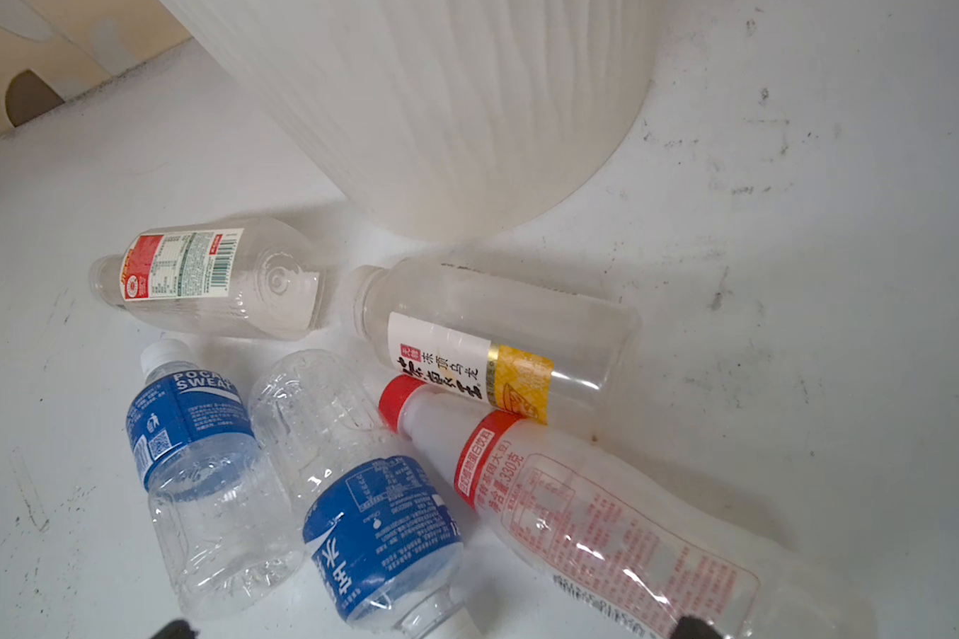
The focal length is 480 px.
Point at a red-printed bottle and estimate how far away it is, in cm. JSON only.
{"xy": [623, 545], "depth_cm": 16.6}
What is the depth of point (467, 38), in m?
0.170
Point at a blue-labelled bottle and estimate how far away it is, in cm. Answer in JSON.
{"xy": [383, 537], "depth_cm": 19.6}
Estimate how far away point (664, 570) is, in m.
0.159
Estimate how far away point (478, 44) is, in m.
0.173
